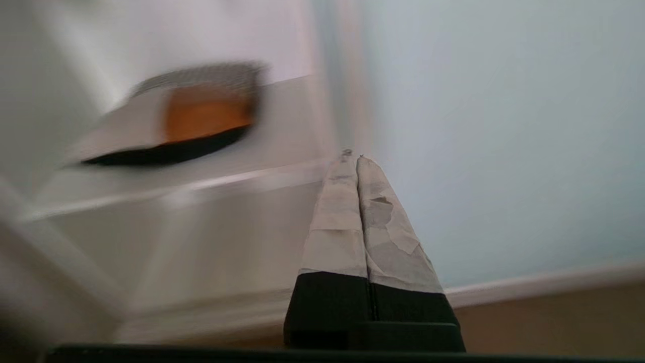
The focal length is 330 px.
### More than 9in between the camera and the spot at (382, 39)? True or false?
True

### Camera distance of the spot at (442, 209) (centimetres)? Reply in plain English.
In this image, the depth of the spot at (442, 209) is roughly 67.4cm.

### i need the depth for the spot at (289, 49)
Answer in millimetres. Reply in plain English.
From the lens, the spot at (289, 49) is about 957mm away.

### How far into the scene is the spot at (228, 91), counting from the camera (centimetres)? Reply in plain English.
In this image, the depth of the spot at (228, 91) is roughly 79.3cm.

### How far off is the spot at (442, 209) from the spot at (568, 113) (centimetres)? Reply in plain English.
Between the spot at (568, 113) and the spot at (442, 209), the distance is 27.3cm.

